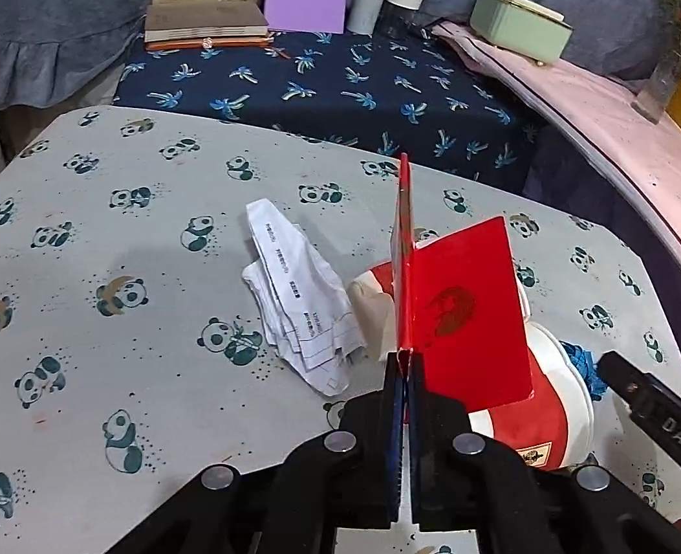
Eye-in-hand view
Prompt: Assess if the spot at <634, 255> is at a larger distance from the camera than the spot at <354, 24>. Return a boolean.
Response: False

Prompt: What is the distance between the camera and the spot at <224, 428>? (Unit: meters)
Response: 0.183 m

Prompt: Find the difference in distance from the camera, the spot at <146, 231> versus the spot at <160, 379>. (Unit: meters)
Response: 0.063 m

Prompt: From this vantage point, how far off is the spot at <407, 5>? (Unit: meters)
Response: 0.693 m

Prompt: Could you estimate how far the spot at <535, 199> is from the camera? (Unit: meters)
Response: 0.731 m

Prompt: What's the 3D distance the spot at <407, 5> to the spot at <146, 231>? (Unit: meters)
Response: 0.743 m

